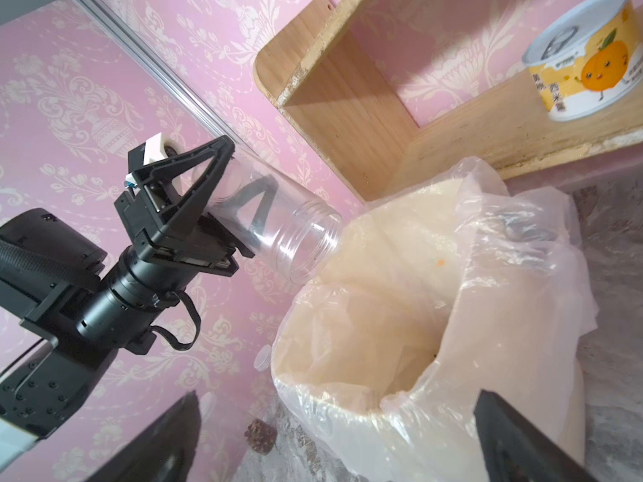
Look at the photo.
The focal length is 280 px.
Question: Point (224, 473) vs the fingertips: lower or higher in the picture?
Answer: Lower.

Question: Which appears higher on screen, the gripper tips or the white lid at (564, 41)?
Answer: The white lid at (564, 41).

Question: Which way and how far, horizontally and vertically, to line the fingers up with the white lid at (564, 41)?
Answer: 19.4 centimeters to the right / 12.8 centimeters up.

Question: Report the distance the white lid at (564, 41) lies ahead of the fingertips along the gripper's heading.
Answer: 23.1 centimeters.

